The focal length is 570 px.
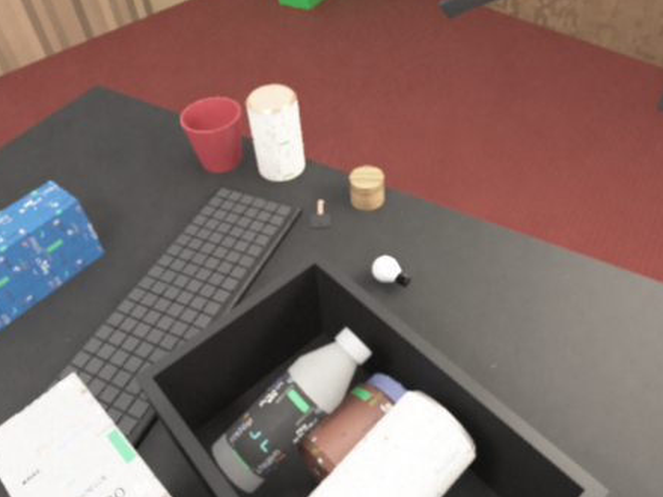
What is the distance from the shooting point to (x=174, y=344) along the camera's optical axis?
2.011ft

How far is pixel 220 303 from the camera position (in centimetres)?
65.0

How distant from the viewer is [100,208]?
2.603ft

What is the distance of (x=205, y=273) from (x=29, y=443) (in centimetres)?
36.6

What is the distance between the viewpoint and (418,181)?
6.910ft

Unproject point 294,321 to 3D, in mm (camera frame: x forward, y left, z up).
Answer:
(575, 38, -73)

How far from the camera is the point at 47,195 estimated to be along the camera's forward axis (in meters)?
0.673

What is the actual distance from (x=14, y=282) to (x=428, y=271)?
485 millimetres

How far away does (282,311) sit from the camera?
1.803 ft

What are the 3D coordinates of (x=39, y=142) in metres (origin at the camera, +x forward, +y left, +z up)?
(0.913, 0.483, 0.176)

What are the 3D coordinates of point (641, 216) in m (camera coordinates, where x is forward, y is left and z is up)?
(1.924, -1.020, 0.109)

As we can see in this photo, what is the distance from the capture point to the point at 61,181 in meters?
0.840

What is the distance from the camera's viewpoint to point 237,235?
71.7cm

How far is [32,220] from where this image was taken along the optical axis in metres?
0.644
